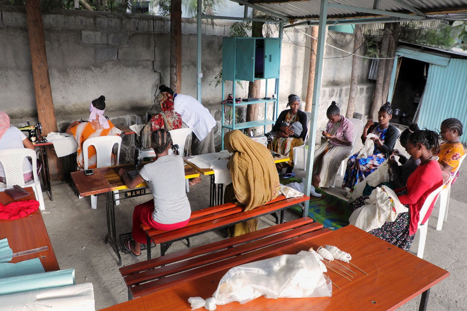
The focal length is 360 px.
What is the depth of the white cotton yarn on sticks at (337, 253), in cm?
239.6
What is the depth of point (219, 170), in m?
4.01
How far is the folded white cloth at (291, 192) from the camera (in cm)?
406.2
